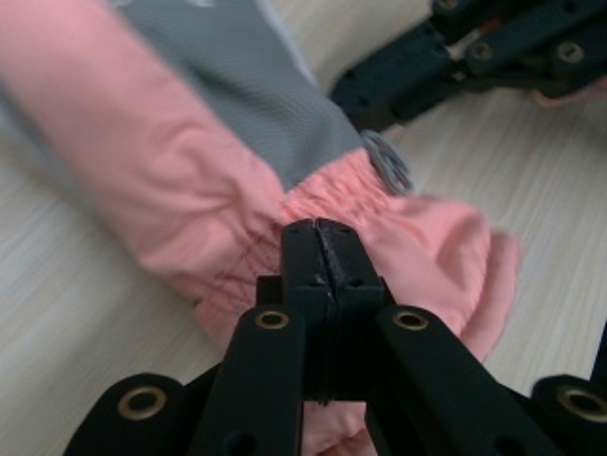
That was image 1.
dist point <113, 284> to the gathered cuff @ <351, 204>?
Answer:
8.2cm.
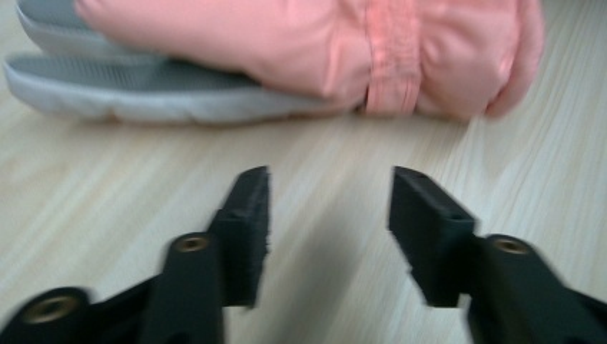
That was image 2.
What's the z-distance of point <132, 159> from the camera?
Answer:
13.8cm.
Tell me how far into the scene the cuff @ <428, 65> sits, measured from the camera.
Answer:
12.4cm.
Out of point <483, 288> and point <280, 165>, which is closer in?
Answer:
Point <483, 288>.
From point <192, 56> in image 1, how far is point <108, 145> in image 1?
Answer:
3.7cm.
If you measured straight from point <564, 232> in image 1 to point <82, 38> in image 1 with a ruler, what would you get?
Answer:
21.1cm.
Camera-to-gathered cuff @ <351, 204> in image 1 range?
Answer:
10.2cm.
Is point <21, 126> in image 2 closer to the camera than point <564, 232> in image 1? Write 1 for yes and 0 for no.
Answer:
1
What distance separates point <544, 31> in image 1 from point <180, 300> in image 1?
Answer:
13.8cm.
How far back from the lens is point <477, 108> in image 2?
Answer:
13.2cm.
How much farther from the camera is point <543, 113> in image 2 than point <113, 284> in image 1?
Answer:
2.9cm.
